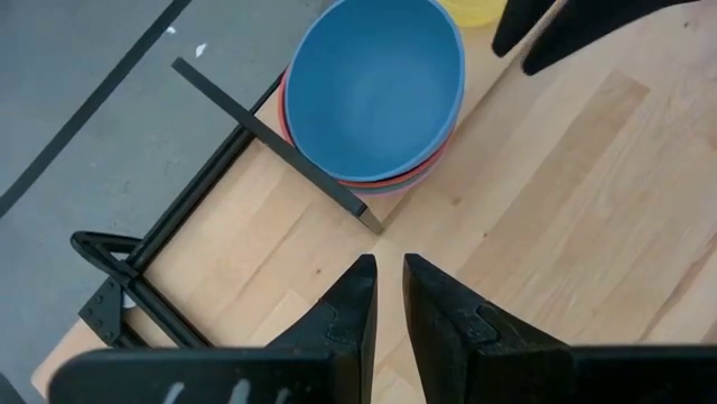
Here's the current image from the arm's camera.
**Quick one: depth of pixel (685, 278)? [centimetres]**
38.5 cm

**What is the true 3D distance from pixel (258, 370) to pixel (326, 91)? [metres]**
0.313 m

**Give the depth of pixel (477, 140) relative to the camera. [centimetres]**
43.4 cm

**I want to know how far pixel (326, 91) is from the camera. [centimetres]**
32.3 cm

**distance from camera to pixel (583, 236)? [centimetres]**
40.4 cm

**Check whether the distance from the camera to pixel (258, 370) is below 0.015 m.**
no

